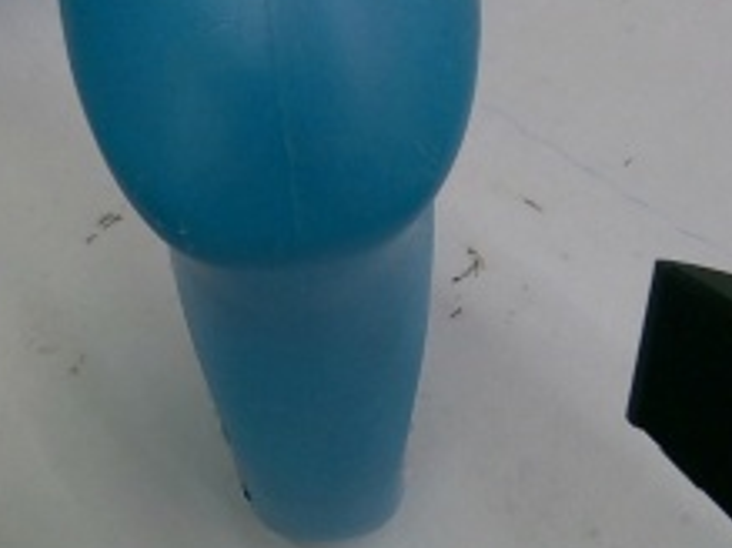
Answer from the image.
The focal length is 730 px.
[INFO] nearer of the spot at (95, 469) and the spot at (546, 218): the spot at (95, 469)
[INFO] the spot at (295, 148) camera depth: 3.0 inches
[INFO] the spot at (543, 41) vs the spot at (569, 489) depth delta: 3.8 inches
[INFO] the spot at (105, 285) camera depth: 9.6 inches
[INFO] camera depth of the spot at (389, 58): 3.0 inches
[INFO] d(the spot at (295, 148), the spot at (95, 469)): 6.6 inches
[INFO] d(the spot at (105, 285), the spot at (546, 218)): 6.0 inches
